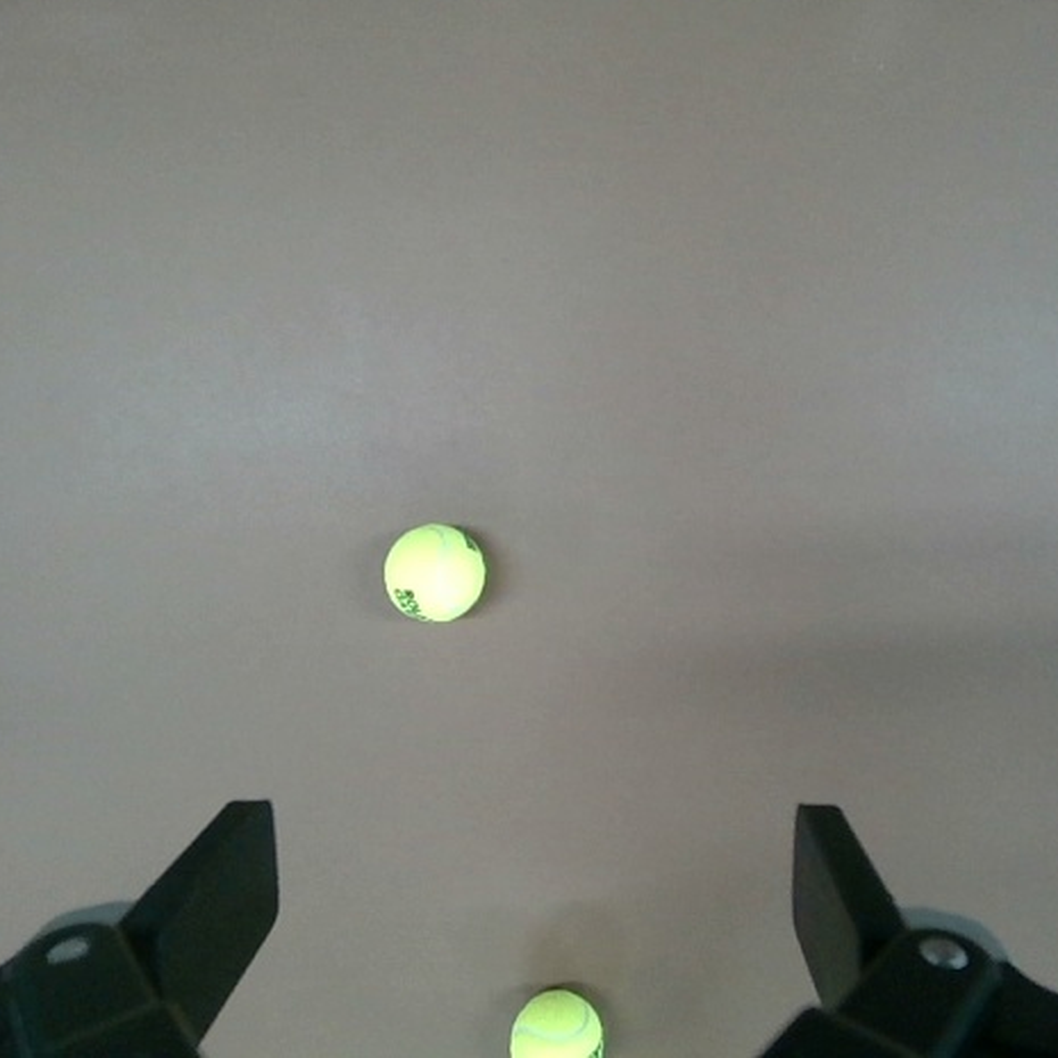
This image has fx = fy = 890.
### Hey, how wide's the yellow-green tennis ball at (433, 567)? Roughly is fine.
roughly 66 mm

